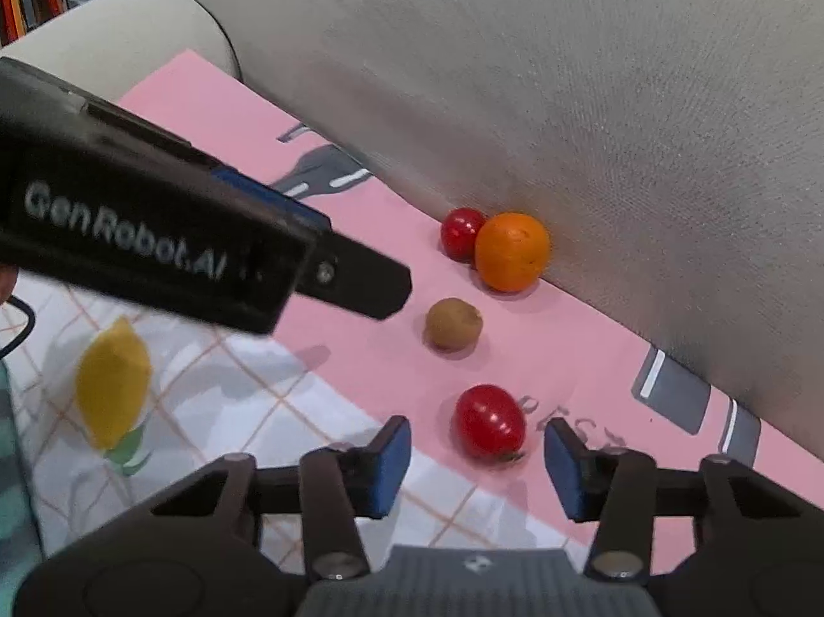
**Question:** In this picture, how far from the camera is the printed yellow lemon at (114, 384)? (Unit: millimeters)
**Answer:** 186 millimeters

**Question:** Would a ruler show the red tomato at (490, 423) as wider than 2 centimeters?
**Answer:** yep

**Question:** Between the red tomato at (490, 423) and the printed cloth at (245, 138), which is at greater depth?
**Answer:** the printed cloth

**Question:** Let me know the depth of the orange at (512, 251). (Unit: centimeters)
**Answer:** 25.5 centimeters

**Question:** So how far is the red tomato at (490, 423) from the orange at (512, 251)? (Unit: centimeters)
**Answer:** 9.9 centimeters

